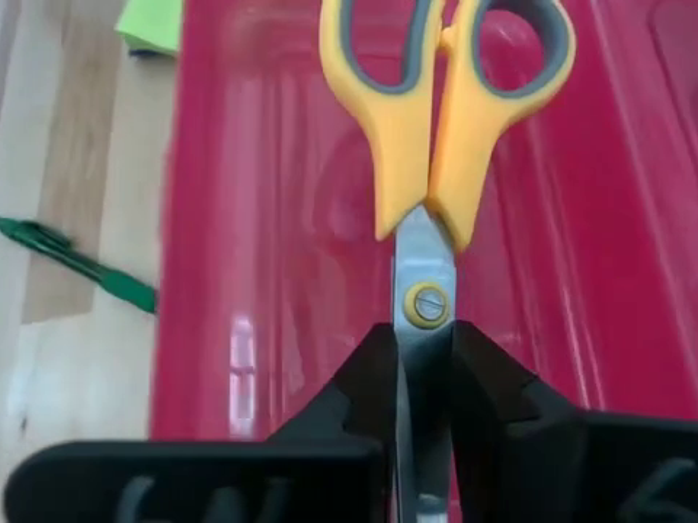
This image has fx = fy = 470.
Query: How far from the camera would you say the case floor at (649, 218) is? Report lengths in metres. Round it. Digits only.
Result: 0.17
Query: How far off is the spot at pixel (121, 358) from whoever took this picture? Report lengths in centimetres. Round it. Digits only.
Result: 22
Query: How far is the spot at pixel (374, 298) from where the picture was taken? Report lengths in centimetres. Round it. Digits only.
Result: 20
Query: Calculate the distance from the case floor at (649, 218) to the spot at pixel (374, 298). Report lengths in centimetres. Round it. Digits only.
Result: 11
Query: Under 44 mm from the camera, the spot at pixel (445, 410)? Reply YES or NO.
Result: NO
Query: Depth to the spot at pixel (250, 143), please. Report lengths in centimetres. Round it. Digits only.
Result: 24
